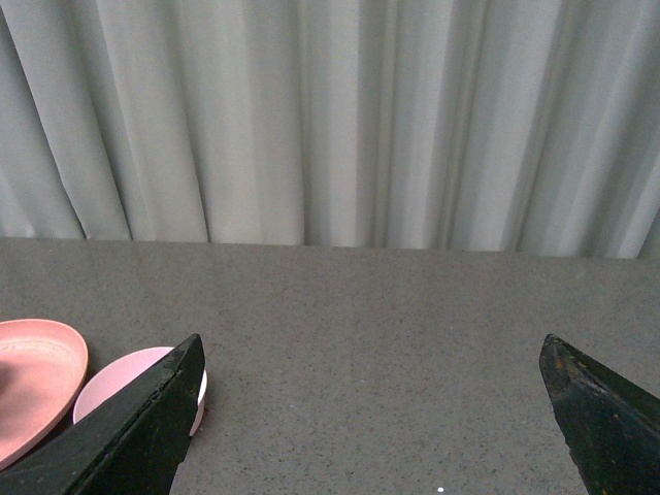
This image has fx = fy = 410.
- Determine whether the bowl at x=129, y=366 is positioned to the right of the gripper in the frame. (yes/no)
- no
- For the bowl at x=129, y=366, give the up-or-down offset from the gripper's boresight in the wrist image. (in millimeters) Tell me briefly.
- 257 millimetres down in the wrist view.
- Going 100 millimetres along the direction the fingers point: short of the bowl at x=129, y=366 still? (yes/no)
- yes
